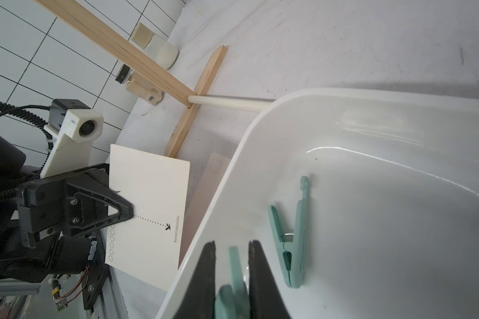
do i go right to grab the teal clothespin at (x=289, y=242)? (yes/no) yes
From the tips of the fingers, how far forward along the approach axis is the teal clothespin at (x=289, y=242)? A rough figure will do. 2 inches from the fingertips.
